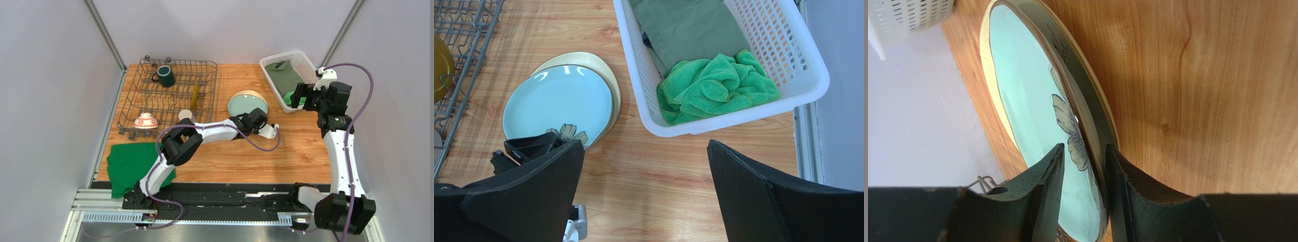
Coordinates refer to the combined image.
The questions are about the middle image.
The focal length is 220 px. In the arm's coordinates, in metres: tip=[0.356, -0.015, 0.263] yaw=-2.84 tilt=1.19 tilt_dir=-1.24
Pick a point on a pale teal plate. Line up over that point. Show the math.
Pale teal plate: at (558, 103)
Spot straight below the gripper: (657, 172)
Offset right in the picture: about -0.188 m
Offset up in the picture: about 0.129 m
Picture right, in the arm's axes = (cos(yaw), sin(yaw)) = (cos(-2.84), sin(-2.84)) = (-0.955, -0.297)
Picture up, in the arm's axes = (-sin(yaw), cos(yaw)) = (0.297, -0.955)
Move = offset right * picture right + offset up * picture up = -0.188 * (-0.955, -0.297) + 0.129 * (0.297, -0.955) = (0.218, -0.067) m
New position = tip + move = (0.356, -0.015) + (0.218, -0.067) = (0.574, -0.082) m
Distance to move = sqrt(0.218^2 + (-0.067)^2) = 0.228 m
Already lined up (within 0.02 m)? 0.228 >= 0.02, so no
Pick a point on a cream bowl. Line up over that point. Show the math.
Cream bowl: at (608, 75)
Spot straight below the gripper: (657, 172)
Offset right in the picture: about -0.090 m
Offset up in the picture: about 0.180 m
Picture right, in the arm's axes = (cos(yaw), sin(yaw)) = (cos(-2.84), sin(-2.84)) = (-0.955, -0.297)
Picture up, in the arm's axes = (-sin(yaw), cos(yaw)) = (0.297, -0.955)
Move = offset right * picture right + offset up * picture up = -0.090 * (-0.955, -0.297) + 0.180 * (0.297, -0.955) = (0.139, -0.145) m
New position = tip + move = (0.356, -0.015) + (0.139, -0.145) = (0.495, -0.160) m
Distance to move = sqrt(0.139^2 + (-0.145)^2) = 0.201 m
Already lined up (within 0.02 m)? 0.201 >= 0.02, so no
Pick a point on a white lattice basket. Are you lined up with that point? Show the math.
White lattice basket: at (807, 75)
Spot straight below the gripper: (657, 172)
Offset right in the picture: about 0.222 m
Offset up in the picture: about 0.126 m
Picture right, in the arm's axes = (cos(yaw), sin(yaw)) = (cos(-2.84), sin(-2.84)) = (-0.955, -0.297)
Picture up, in the arm's axes = (-sin(yaw), cos(yaw)) = (0.297, -0.955)
Move = offset right * picture right + offset up * picture up = 0.222 * (-0.955, -0.297) + 0.126 * (0.297, -0.955) = (-0.175, -0.186) m
New position = tip + move = (0.356, -0.015) + (-0.175, -0.186) = (0.181, -0.201) m
Distance to move = sqrt((-0.175)^2 + (-0.186)^2) = 0.255 m
Lined up (within 0.02 m)? 0.255 >= 0.02, so no
